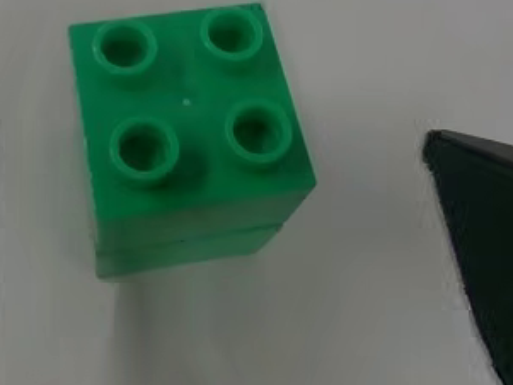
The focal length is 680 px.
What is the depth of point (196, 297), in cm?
12.2
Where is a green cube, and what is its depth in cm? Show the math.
Pixel: (190, 133)
Edge pixels: (86, 151), (299, 126)
Size in the image = sqrt((299 - 86)^2 + (151 - 126)^2) = 214 px
Actual size: about 3.2 cm
Distance = focal length * actual size / size in the image = 680 * 3.2 / 214 = 10.2 cm
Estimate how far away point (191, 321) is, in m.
0.120
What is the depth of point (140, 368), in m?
0.115
